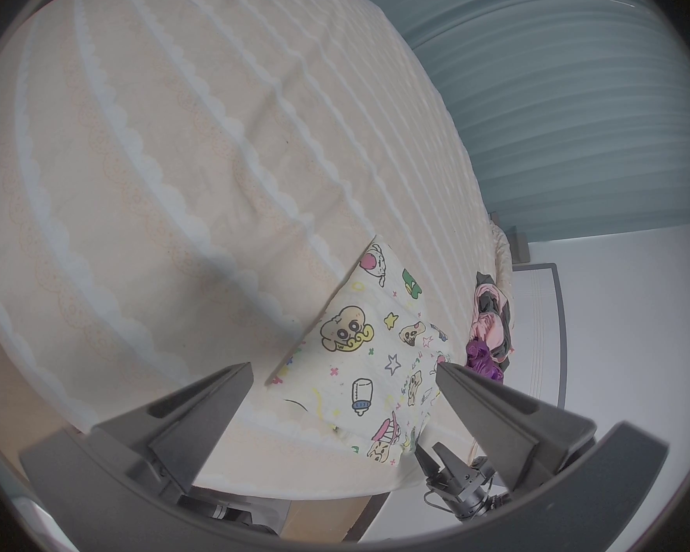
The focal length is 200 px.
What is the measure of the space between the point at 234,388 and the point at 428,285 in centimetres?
35.4

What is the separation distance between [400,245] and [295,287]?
0.620 ft

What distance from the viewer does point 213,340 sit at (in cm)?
12.2

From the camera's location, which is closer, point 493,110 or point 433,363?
point 433,363

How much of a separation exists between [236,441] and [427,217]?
0.444m

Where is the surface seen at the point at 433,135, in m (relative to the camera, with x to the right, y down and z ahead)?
(0.275, -0.430, 0.510)

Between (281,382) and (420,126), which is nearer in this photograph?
(281,382)

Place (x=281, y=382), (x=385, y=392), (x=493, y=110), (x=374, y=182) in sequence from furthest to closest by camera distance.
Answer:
(x=493, y=110), (x=374, y=182), (x=385, y=392), (x=281, y=382)

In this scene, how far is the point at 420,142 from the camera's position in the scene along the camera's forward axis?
0.417 meters

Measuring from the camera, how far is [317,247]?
192 mm

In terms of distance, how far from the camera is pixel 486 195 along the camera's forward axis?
1275 mm

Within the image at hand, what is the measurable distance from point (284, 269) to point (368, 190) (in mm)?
162

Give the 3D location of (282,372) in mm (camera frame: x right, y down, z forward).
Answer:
(-48, 75, 144)

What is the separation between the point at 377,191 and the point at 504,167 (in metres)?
1.454

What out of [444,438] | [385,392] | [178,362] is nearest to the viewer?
[178,362]

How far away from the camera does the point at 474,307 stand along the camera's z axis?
2.071ft

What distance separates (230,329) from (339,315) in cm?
8.6

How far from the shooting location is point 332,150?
0.214 metres

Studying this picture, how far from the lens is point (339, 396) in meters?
0.153

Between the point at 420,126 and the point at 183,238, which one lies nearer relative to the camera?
the point at 183,238

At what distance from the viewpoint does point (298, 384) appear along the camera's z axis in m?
0.140

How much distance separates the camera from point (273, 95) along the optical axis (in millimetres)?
158

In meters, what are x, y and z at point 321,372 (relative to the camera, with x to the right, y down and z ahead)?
(-0.018, 0.075, 0.148)
